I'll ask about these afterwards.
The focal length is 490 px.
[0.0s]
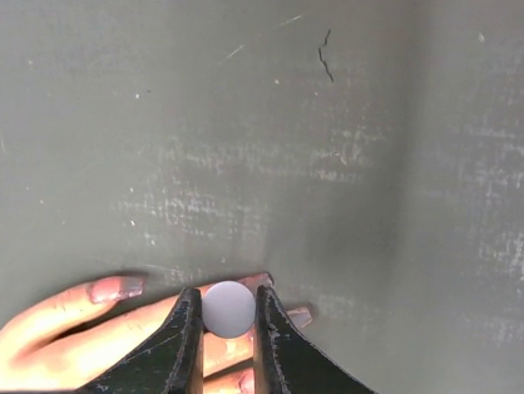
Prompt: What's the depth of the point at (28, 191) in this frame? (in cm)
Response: 22.5 cm.

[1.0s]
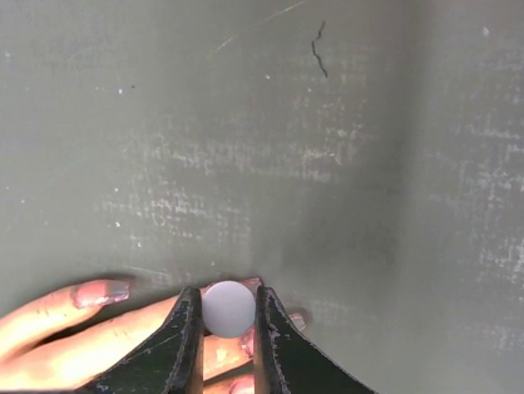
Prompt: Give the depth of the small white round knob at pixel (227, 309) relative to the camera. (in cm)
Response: 13.3 cm.

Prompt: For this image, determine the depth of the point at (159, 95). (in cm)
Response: 18.0 cm.

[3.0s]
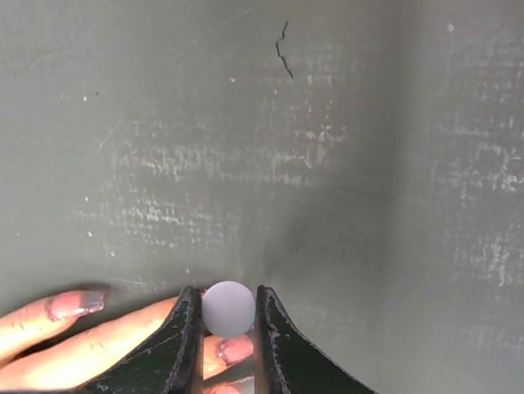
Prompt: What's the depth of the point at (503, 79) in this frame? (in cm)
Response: 13.7 cm.

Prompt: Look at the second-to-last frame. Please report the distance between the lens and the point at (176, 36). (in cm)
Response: 17.3 cm.

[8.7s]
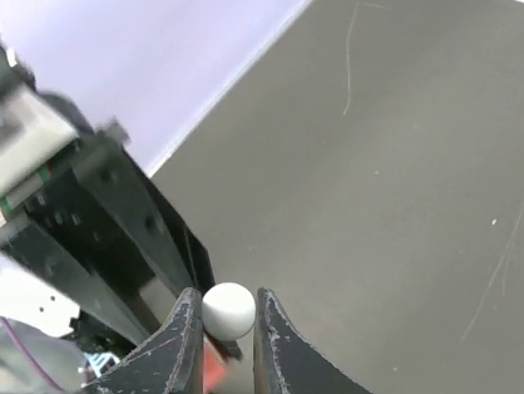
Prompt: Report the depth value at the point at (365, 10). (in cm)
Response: 87.4 cm.

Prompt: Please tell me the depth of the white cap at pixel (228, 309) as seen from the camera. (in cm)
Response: 12.9 cm.

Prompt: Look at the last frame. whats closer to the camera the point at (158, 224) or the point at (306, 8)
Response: The point at (158, 224).

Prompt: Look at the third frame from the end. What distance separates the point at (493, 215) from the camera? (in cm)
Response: 15.1 cm.

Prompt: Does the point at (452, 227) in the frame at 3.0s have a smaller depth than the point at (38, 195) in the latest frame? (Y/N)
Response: Y.

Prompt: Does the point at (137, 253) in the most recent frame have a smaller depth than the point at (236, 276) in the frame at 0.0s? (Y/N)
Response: N.

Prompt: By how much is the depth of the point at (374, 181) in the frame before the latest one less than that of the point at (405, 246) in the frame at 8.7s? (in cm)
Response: 47.7 cm.

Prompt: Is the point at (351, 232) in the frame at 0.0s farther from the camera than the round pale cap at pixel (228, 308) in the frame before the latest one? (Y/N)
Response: Y.

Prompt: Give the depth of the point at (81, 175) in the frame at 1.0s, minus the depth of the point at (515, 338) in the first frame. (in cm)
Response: 3.5 cm.

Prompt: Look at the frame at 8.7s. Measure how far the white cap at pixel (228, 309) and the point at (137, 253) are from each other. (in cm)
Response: 15.6 cm.

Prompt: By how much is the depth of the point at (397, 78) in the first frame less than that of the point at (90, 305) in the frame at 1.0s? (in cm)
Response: 3.4 cm.

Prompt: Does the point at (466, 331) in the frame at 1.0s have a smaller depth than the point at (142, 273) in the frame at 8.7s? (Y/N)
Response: Y.

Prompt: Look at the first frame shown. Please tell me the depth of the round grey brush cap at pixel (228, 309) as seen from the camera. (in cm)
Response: 13.2 cm.

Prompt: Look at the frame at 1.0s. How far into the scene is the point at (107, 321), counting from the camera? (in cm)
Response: 19.2 cm.

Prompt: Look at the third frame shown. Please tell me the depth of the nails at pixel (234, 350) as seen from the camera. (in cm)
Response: 17.1 cm.

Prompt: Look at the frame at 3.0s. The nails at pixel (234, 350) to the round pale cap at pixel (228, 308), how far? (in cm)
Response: 4.5 cm.

